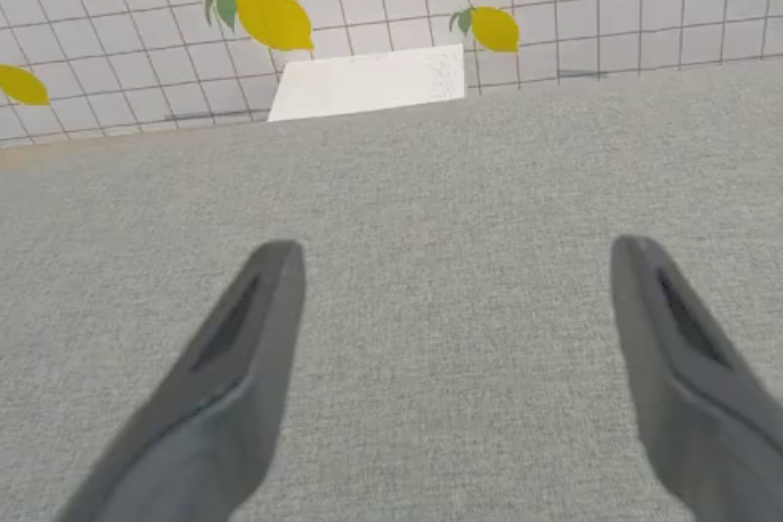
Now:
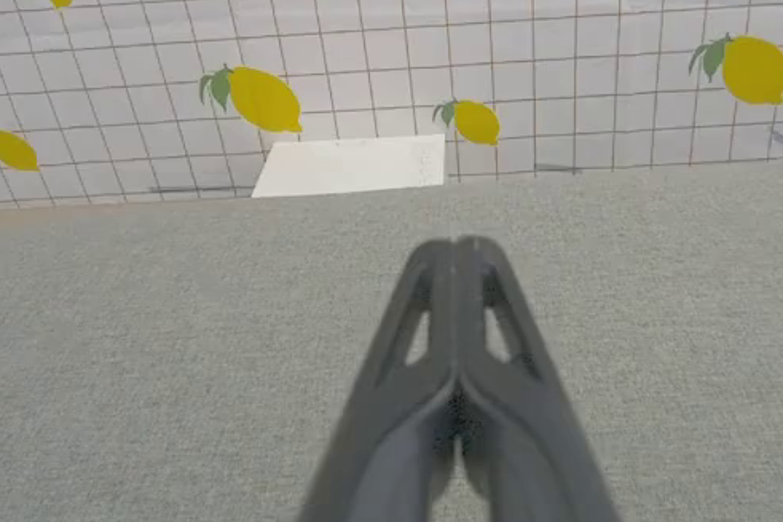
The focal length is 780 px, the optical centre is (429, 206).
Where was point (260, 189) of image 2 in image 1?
[276, 111]
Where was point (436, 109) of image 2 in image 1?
[452, 17]
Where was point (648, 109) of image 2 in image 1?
[675, 5]
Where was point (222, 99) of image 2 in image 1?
[229, 19]
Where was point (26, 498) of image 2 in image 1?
[58, 452]
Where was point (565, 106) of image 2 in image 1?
[588, 6]
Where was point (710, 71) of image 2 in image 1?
out of view
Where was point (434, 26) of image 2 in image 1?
out of view
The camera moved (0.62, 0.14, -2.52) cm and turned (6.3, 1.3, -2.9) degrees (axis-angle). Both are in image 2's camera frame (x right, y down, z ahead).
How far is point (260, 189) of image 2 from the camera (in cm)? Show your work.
Same point in image 1: (276, 111)
Lens distortion: small
Corrected for the turn = (276, 111) rotated by (-6.3, -1.3, 2.9) degrees = (262, 189)
Parallax in x = 262 − 260 = 2 px, too small to triangulate
Depth ≈ 92.3 cm
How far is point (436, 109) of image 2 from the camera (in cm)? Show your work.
Same point in image 1: (452, 17)
Lens distortion: small
Corrected for the turn = (452, 17) rotated by (-6.3, -1.3, 2.9) degrees = (441, 107)
Parallax in x = 441 − 436 = 5 px, too small to triangulate
Depth ≈ 97.3 cm
